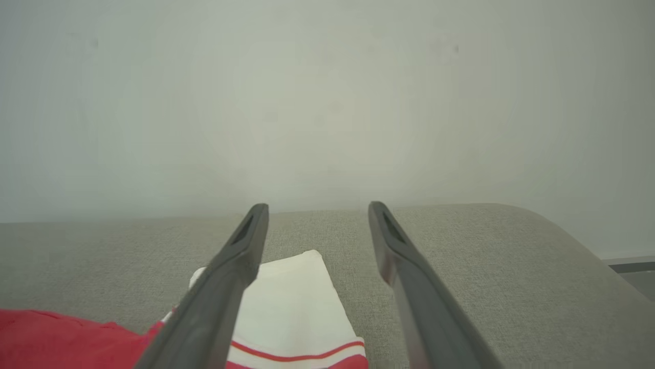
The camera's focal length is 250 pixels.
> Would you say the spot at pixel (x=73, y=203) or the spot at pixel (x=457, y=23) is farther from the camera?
The more distant is the spot at pixel (x=73, y=203).
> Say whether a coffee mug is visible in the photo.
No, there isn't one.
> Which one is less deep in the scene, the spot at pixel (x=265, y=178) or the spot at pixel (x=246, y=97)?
The spot at pixel (x=246, y=97), it seems.
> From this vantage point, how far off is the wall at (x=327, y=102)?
Its depth is about 42.9 centimeters.
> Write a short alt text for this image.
A robot gripper reaches toward a red and white cloth lying on a grey surface in front of a plain wall.
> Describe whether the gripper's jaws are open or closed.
The gripper's jaws are open.
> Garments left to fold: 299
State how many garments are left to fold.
299 garments
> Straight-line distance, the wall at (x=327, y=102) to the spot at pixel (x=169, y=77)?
About 26.5 centimeters apart.
